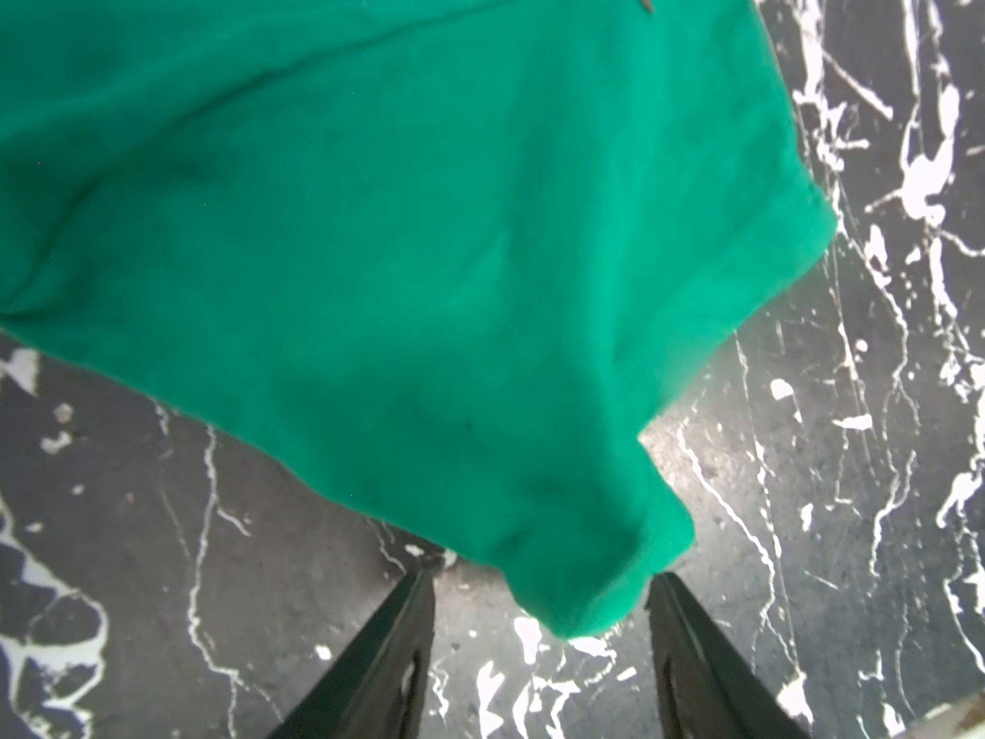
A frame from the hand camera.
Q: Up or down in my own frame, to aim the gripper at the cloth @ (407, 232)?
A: up
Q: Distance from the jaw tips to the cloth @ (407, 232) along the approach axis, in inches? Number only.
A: 2.0
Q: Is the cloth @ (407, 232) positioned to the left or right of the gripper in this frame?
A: left
